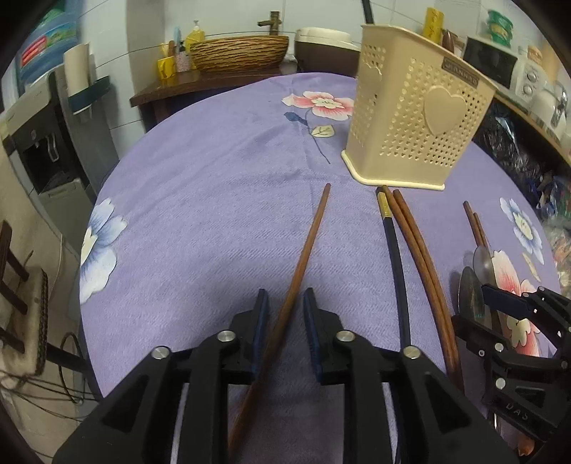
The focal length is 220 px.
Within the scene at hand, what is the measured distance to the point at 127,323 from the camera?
0.11 m

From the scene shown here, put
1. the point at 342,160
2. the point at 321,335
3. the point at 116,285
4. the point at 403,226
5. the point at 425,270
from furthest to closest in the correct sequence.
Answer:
the point at 342,160, the point at 403,226, the point at 425,270, the point at 116,285, the point at 321,335

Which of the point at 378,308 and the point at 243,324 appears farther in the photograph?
the point at 378,308

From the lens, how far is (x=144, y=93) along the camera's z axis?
49.6 centimetres

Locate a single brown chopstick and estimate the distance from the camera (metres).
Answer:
[303,257], 0.146 metres

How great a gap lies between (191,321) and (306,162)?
175 mm

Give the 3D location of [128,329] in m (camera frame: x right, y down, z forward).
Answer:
(-0.100, 0.057, 0.103)

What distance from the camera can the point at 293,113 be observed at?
29.1 centimetres

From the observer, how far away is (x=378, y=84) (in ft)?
0.42

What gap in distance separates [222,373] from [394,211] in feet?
0.59

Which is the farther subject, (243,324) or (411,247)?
(411,247)

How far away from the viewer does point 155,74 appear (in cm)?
61.1

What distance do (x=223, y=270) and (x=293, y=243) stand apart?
0.05 metres

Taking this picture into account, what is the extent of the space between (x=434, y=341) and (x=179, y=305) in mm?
168

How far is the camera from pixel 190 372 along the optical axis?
0.193 feet

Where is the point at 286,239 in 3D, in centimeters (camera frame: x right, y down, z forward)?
(0.0, 0.0, 15.4)

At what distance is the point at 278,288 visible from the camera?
131mm

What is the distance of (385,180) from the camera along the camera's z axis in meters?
0.20
